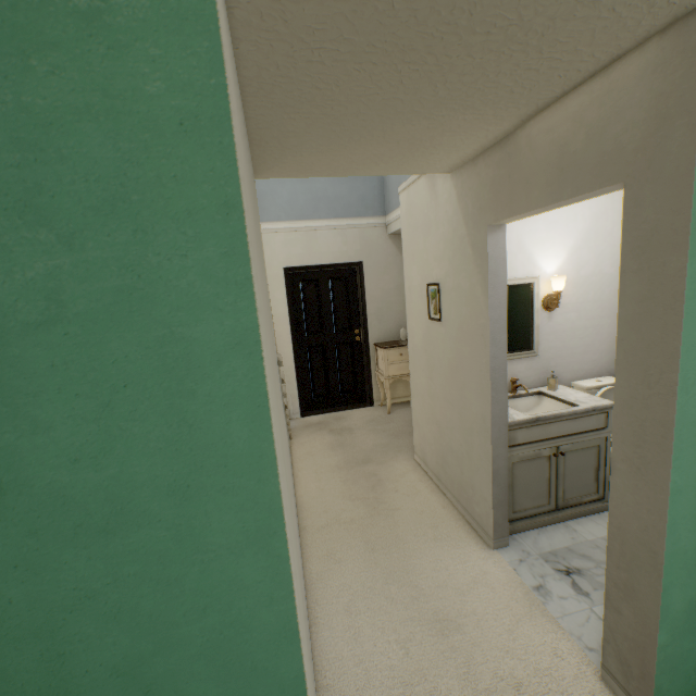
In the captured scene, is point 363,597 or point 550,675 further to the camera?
point 363,597

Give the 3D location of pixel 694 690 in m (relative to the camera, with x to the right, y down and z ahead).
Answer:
(1.38, 1.36, 1.39)

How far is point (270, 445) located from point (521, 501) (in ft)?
8.15

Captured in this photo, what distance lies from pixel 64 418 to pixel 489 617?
2.26m

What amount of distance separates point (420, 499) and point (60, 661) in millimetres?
2709

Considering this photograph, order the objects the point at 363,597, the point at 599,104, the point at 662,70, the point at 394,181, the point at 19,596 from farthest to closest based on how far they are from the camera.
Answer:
the point at 394,181
the point at 363,597
the point at 599,104
the point at 662,70
the point at 19,596

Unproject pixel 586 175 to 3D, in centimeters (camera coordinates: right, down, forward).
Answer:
(92, -67, 134)

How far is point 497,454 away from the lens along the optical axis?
2.24 meters

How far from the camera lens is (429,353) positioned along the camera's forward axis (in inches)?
117

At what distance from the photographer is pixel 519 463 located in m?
2.42

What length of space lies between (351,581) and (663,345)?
2084 millimetres

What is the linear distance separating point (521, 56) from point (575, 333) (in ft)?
7.92

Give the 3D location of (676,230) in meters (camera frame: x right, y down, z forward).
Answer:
(1.01, -0.36, 1.07)

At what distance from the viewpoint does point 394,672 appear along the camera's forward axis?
1.66 m

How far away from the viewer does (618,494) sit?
138cm

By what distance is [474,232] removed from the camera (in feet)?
6.93

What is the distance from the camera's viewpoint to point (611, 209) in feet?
9.25

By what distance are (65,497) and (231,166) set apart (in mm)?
589

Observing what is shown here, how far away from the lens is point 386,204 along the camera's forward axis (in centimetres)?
484

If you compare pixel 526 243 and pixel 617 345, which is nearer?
pixel 617 345

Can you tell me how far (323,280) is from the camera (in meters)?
5.04

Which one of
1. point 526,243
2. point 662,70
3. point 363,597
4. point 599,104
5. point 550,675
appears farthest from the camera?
point 526,243

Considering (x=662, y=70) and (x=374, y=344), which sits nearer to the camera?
(x=662, y=70)
